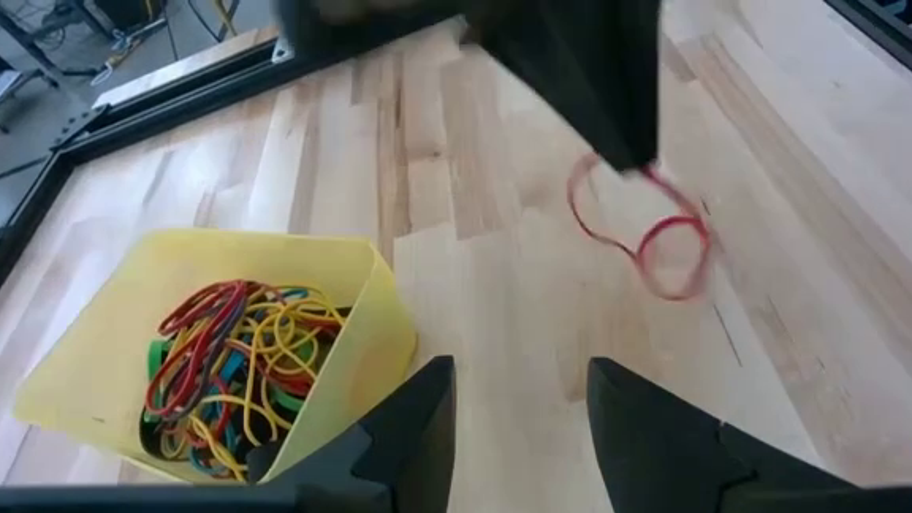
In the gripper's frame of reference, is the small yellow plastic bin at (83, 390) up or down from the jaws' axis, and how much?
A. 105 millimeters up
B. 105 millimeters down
B
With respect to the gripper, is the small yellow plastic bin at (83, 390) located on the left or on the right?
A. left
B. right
A
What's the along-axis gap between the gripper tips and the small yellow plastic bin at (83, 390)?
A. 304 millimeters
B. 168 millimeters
B
